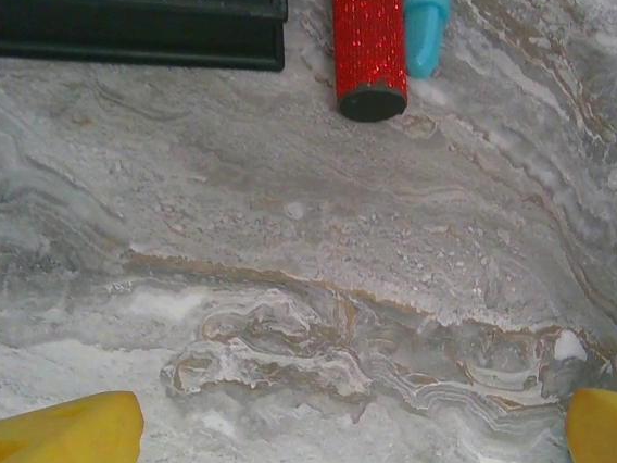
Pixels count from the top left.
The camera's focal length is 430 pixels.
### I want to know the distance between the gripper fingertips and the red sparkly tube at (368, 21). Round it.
Looks like 21 centimetres.

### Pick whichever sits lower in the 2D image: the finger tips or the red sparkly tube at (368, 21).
In the 2D image, the finger tips appear lower than the red sparkly tube at (368, 21).

